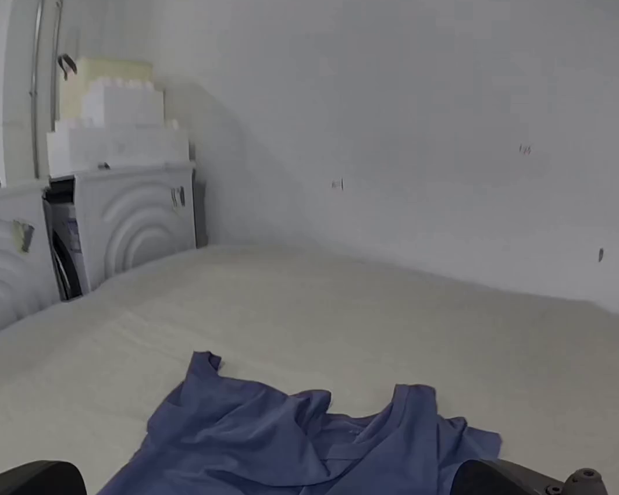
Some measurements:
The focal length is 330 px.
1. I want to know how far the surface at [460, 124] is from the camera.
97.2 centimeters
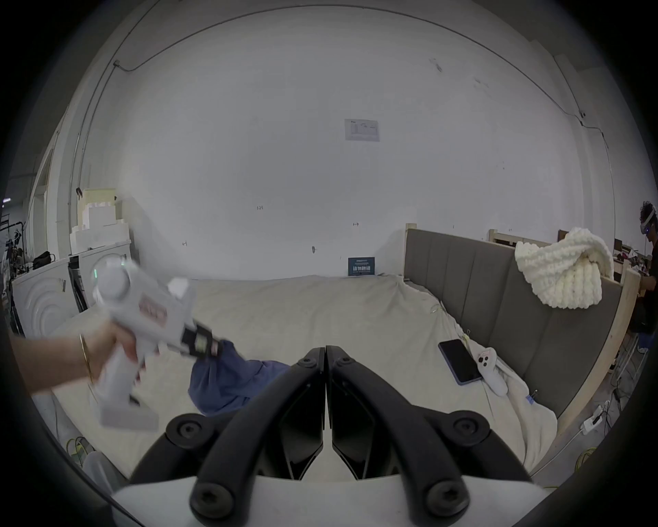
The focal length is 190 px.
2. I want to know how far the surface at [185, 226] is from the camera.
116.6 centimeters
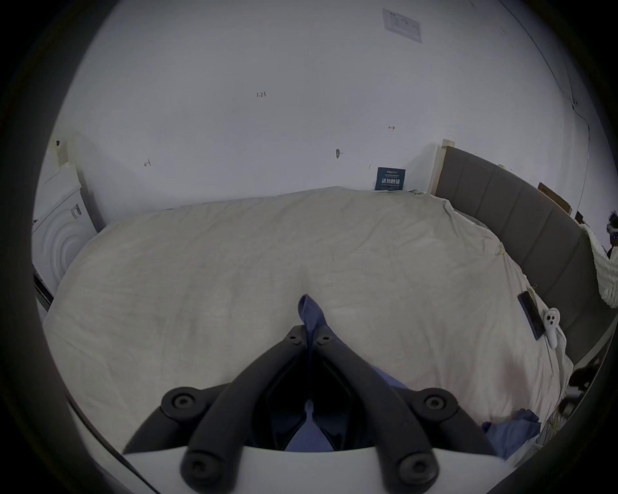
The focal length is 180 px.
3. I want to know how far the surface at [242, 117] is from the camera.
61.7 centimeters
